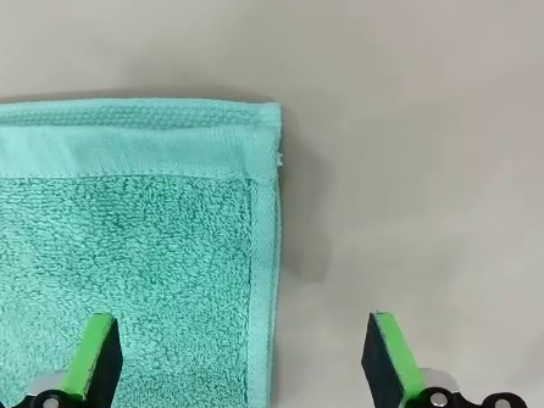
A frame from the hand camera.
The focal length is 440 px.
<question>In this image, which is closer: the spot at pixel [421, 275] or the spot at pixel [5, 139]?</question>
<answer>The spot at pixel [5, 139]</answer>
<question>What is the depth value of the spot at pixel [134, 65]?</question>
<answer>0.133 m</answer>
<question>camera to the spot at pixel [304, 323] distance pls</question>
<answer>0.183 m</answer>
